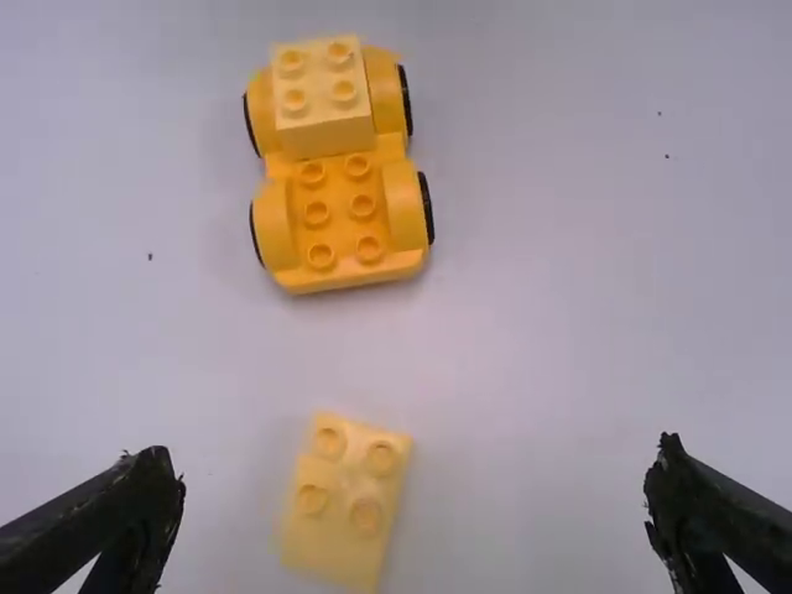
With y measured upward from the image's bottom edge, is the y of the car less than the y of the loose yellow block seen at (340, 506)?
A: yes
B: no
Answer:
B
Counting pixel rows from the top of the image, which of the loose yellow block seen at (340, 506) or the car has the lower row index?
A: the loose yellow block
B: the car
Answer:
B
